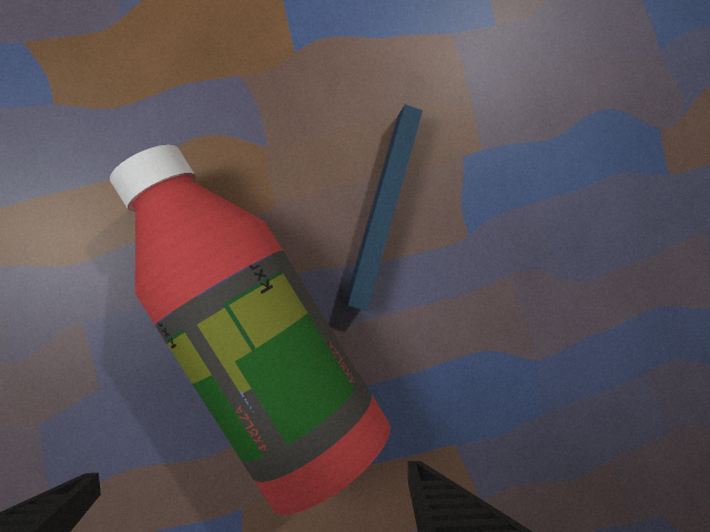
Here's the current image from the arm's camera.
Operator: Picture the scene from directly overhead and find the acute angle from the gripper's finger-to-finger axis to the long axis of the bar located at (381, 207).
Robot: about 72°
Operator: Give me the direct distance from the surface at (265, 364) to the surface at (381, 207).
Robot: about 9.2 cm
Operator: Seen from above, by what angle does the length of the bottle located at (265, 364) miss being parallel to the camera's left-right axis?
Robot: about 58°
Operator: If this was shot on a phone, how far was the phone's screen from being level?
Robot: about 8°
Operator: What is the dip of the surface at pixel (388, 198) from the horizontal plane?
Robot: about 0°
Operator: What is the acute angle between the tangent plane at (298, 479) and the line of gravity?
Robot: about 72°
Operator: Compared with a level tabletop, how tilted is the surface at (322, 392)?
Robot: about 28°
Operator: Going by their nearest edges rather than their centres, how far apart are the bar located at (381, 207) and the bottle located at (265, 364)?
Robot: about 1.4 cm
